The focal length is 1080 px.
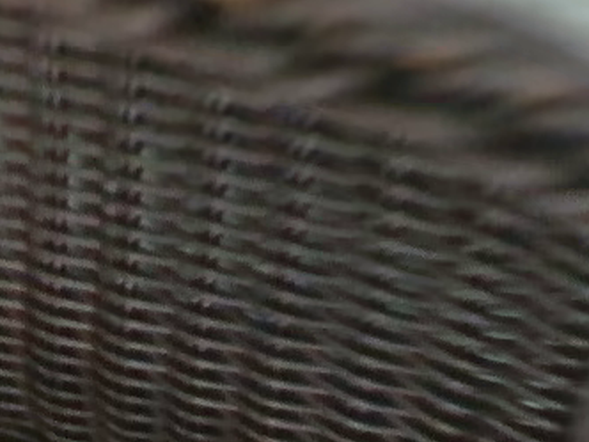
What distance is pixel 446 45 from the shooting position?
8.45 inches

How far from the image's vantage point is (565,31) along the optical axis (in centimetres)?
20.5

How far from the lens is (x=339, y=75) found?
226mm

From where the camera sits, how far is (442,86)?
0.711 ft

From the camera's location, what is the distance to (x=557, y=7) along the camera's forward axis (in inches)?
8.05
